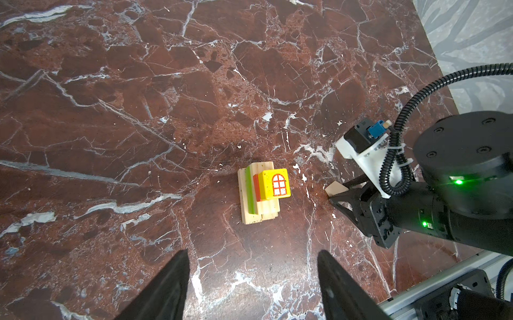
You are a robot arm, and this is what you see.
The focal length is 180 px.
Question: Which side of the fingers is the yellow cube on, and how far over?
Answer: Right: 0.8 in.

Question: what depth is the yellow cube at
Answer: 7.6 in.

